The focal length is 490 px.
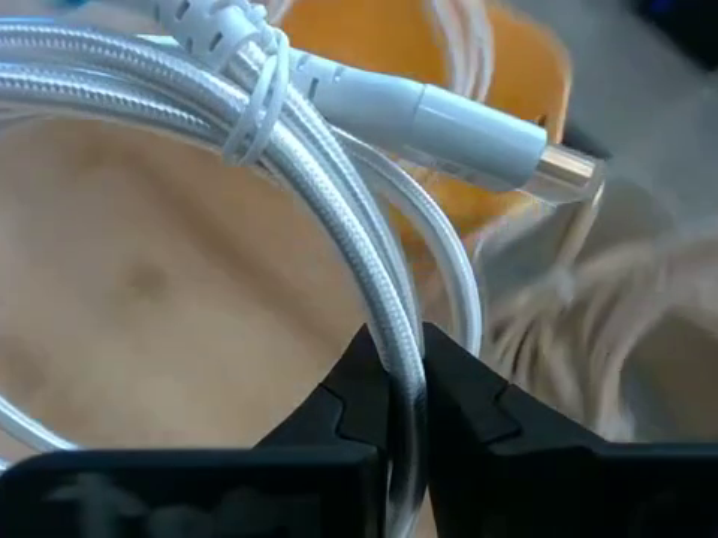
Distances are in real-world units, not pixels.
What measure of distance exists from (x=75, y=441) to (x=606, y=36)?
249.5cm

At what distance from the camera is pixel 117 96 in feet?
0.238

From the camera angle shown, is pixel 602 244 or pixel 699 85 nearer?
pixel 602 244

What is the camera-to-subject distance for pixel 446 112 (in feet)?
0.276

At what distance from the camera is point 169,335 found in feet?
0.787

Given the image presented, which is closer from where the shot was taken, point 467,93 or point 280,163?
point 280,163

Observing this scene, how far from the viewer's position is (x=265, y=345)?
25.0 cm

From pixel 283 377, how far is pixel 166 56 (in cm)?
19.5

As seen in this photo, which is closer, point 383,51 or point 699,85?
point 383,51

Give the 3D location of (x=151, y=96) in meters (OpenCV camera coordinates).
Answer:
(-0.032, -0.026, 0.074)

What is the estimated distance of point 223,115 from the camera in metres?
0.073

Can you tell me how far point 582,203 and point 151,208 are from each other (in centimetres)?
22.9

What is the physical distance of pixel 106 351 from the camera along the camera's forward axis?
0.229 meters

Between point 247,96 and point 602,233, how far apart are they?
0.784ft

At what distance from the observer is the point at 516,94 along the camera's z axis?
31.1 cm

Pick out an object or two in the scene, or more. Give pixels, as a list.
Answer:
- coiled white USB cable (187, 136)

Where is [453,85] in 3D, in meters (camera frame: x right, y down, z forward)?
(0.059, -0.114, 0.301)

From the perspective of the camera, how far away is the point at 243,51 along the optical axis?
75 millimetres
